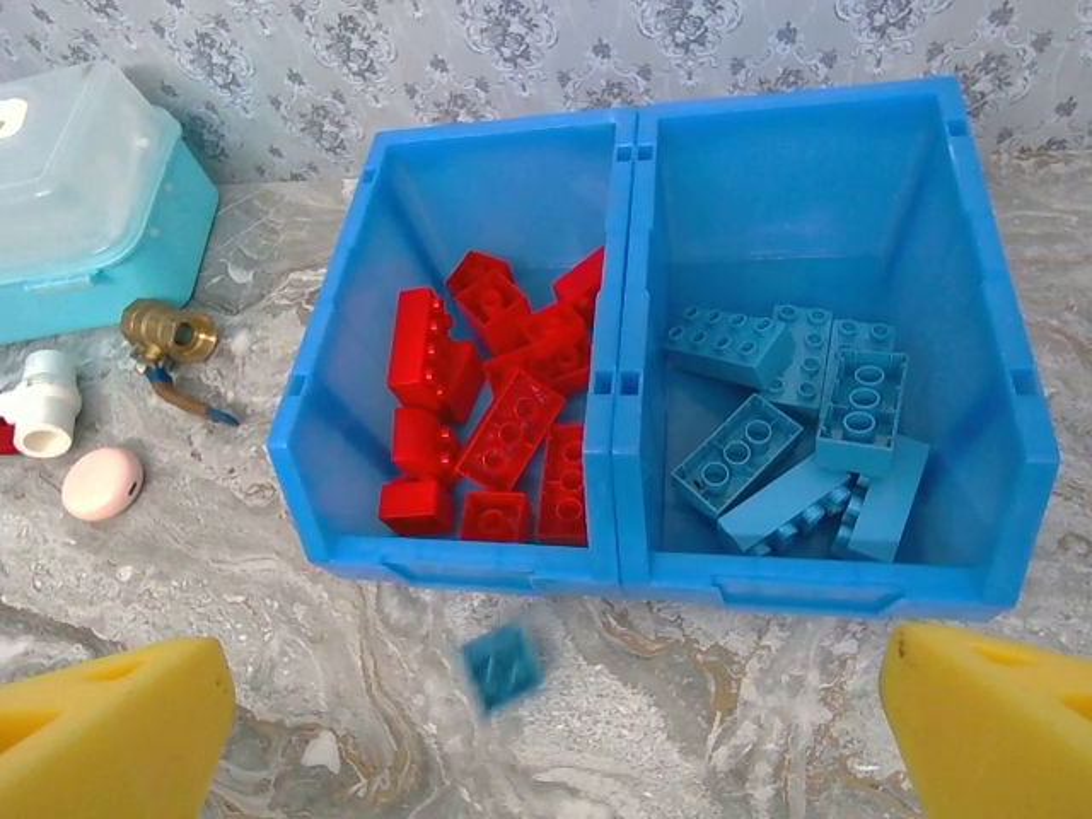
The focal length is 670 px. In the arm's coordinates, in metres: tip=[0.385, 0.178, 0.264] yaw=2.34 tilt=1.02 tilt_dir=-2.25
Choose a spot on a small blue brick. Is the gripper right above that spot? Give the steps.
Small blue brick: pixel (744, 447)
Going straight down, the gripper lands at: (669, 777)
Gap right in the picture ≈ 0.056 m
Gap up in the picture ≈ 0.143 m
Picture right, in the arm's axes = (cos(yaw), sin(yaw)) = (cos(2.34), sin(2.34)) = (-0.696, 0.718)
Picture up, in the arm's axes = (-sin(yaw), cos(yaw)) = (-0.718, -0.696)
Move = gap right · picture right + gap up · picture up = 0.056 · (-0.696, 0.718) + 0.143 · (-0.718, -0.696) = (-0.142, -0.059) m
New position = tip + move = (0.385, 0.178) + (-0.142, -0.059) = (0.243, 0.119) m
Length of the move = √((-0.142)² + (-0.059)²) = 0.154 m
Lined up (within 0.02 m)? 0.154 ≥ 0.02, so no
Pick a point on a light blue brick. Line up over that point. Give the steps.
Light blue brick: pixel (874, 521)
Going straight down, the gripper lands at: (669, 777)
Gap right in the picture ≈ 0.105 m
Gap up in the picture ≈ 0.095 m
Picture right, in the arm's axes = (cos(yaw), sin(yaw)) = (cos(2.34), sin(2.34)) = (-0.696, 0.718)
Picture up, in the arm's axes = (-sin(yaw), cos(yaw)) = (-0.718, -0.696)
Move = gap right · picture right + gap up · picture up = 0.105 · (-0.696, 0.718) + 0.095 · (-0.718, -0.696) = (-0.141, 0.009) m
New position = tip + move = (0.385, 0.178) + (-0.141, 0.009) = (0.244, 0.187) m
Length of the move = √((-0.141)² + 0.009²) = 0.141 m
Lined up already (within 0.02 m)? 0.141 ≥ 0.02, so no
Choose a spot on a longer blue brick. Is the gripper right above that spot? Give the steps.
Longer blue brick: pixel (809, 493)
Going straight down, the gripper lands at: (669, 777)
Gap right in the picture ≈ 0.080 m
Gap up in the picture ≈ 0.112 m
Picture right, in the arm's axes = (cos(yaw), sin(yaw)) = (cos(2.34), sin(2.34)) = (-0.696, 0.718)
Picture up, in the arm's axes = (-sin(yaw), cos(yaw)) = (-0.718, -0.696)
Move = gap right · picture right + gap up · picture up = 0.080 · (-0.696, 0.718) + 0.112 · (-0.718, -0.696) = (-0.136, -0.021) m
New position = tip + move = (0.385, 0.178) + (-0.136, -0.021) = (0.249, 0.157) m
Length of the move = √((-0.136)² + (-0.021)²) = 0.138 m
Lined up (within 0.02 m)? 0.138 ≥ 0.02, so no
